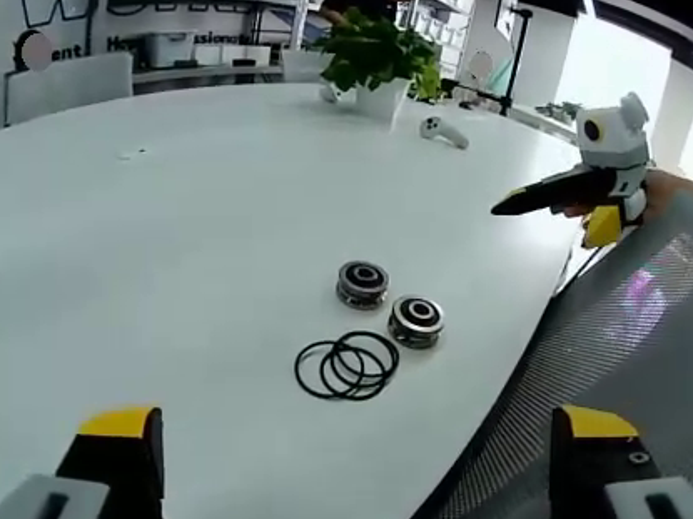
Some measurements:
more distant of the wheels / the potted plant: The potted plant
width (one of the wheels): 0.040 meters
